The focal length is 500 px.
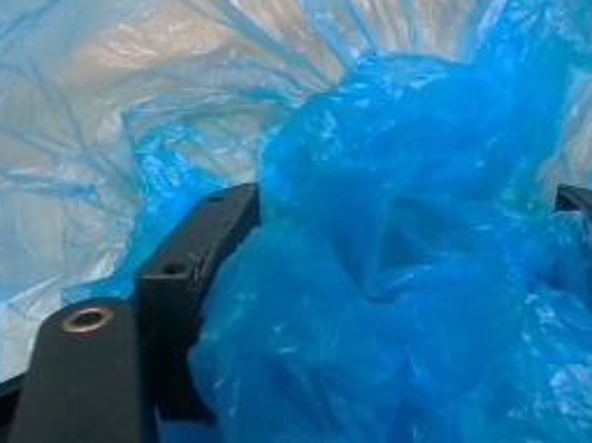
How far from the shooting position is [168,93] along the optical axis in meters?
0.169

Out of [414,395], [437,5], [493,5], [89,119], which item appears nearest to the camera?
[414,395]

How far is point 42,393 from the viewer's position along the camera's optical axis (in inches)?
2.44

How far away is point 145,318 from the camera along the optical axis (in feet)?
0.257

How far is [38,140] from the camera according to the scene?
17.6cm

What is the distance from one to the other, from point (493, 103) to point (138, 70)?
120 millimetres

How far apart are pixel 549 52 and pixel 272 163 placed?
72mm

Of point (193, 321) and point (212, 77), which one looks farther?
point (212, 77)

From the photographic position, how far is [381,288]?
0.281 ft

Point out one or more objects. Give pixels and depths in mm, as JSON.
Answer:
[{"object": "bag", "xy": [421, 147], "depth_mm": 100}]

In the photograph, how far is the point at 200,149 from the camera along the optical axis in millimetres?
153

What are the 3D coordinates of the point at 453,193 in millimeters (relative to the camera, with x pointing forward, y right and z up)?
(98, 32, 6)

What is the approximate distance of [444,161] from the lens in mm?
101

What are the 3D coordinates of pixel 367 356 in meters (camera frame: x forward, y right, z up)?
(0.072, 0.011, -0.019)

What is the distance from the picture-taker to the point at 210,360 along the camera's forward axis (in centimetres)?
7.2

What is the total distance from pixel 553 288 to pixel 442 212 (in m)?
0.024

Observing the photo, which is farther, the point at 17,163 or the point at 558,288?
the point at 17,163

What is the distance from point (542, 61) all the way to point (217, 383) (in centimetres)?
10.1
